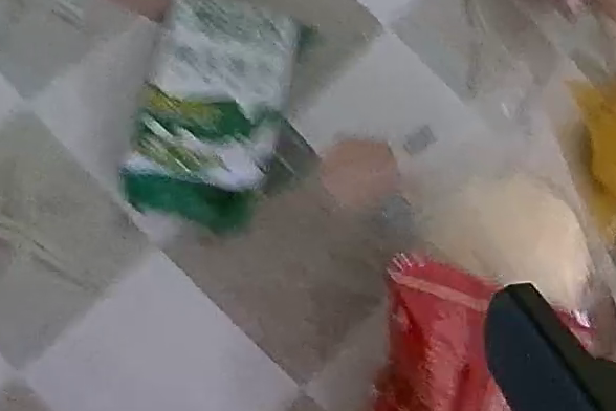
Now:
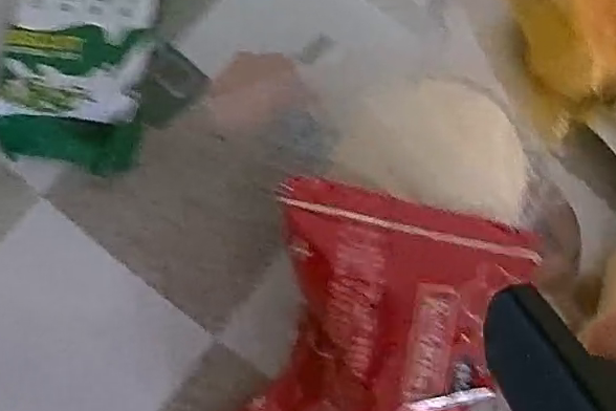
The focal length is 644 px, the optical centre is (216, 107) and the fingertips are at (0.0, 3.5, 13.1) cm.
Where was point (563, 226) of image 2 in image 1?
[605, 316]
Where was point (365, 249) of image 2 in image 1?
[454, 321]
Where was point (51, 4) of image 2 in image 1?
[192, 73]
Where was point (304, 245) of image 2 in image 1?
[403, 314]
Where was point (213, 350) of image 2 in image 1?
[299, 400]
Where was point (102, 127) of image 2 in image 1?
[230, 194]
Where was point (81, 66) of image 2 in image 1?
[216, 135]
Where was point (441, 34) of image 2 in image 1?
[525, 136]
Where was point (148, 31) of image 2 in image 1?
[278, 110]
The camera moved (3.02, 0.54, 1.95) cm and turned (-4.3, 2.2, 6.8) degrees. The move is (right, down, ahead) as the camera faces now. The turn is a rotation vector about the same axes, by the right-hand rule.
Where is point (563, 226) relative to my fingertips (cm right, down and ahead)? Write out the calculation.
Match in image 1: (605, 316)
Lens distortion: too large to triangulate
Estimated depth: about 20.6 cm
Right of the camera: about 12.5 cm
Down from the camera: about 4.3 cm
Offset = (right, down, depth) - fingertips = (12.5, 4.3, 20.6) - (0.0, 3.5, 13.1) = (12.5, 0.8, 7.5) cm
If I closed now, would that point be between the fingertips? no
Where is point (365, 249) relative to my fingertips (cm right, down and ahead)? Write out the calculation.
Match in image 1: (454, 321)
Lens distortion: too large to triangulate
Estimated depth: about 15.0 cm
Right of the camera: about 3.6 cm
Down from the camera: about 3.4 cm
Offset = (right, down, depth) - fingertips = (3.6, 3.4, 15.0) - (0.0, 3.5, 13.1) = (3.6, -0.1, 1.9) cm
If I closed now, would that point be between the fingertips? no
